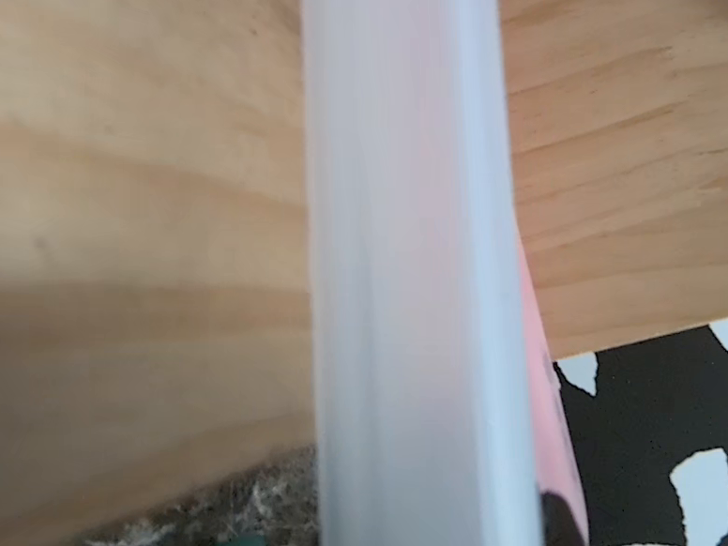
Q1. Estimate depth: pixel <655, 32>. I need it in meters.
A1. I'd estimate 0.211 meters.

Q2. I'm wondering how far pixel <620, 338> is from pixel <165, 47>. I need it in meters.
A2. About 0.177 meters, straight-line.

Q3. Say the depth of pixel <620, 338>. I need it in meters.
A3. 0.214 meters.

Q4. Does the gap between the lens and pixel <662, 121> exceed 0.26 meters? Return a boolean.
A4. False

